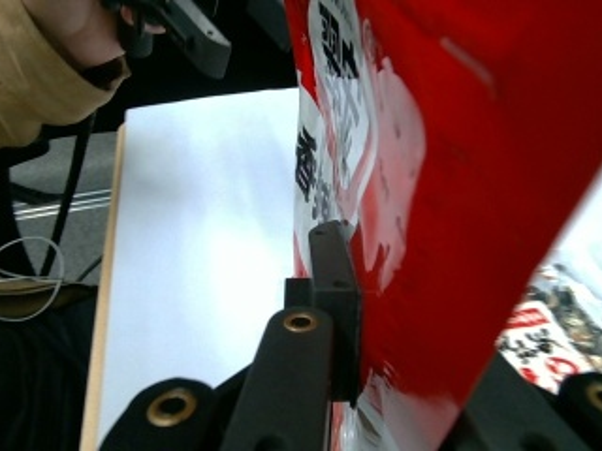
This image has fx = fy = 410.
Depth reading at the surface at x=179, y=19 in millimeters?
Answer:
216
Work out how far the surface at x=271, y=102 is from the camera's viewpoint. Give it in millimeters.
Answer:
512
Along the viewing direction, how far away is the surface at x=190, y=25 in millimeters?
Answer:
213
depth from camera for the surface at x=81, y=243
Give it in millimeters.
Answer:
1249
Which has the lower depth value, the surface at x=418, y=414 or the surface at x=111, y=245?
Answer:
surface at x=418, y=414
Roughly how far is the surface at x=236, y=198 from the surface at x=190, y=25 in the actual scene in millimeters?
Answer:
199
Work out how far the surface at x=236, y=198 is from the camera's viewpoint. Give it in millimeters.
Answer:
396
